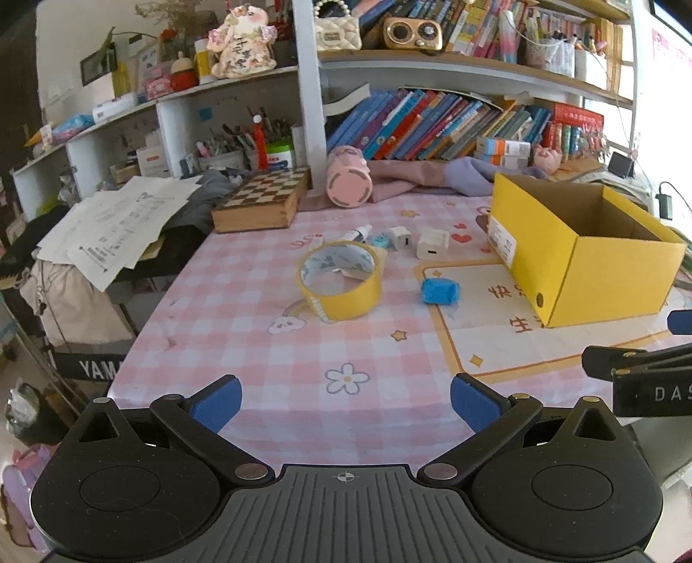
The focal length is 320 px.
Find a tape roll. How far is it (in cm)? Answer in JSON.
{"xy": [342, 255], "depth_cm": 38.9}
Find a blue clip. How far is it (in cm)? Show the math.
Pixel: (438, 290)
Edges: (421, 291), (459, 291)
Apparent size = 459 - 421 = 38 px
Physical size ~ 4.5 cm
Depth = focal length * physical size / apparent size = 320 * 4.5 / 38 = 37.9 cm
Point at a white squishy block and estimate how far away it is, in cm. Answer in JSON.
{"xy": [433, 243], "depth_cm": 44.3}
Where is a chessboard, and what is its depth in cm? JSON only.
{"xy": [265, 202], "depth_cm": 55.6}
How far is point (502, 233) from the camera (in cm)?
43.5
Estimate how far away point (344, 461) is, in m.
0.30
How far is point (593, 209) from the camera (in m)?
0.44
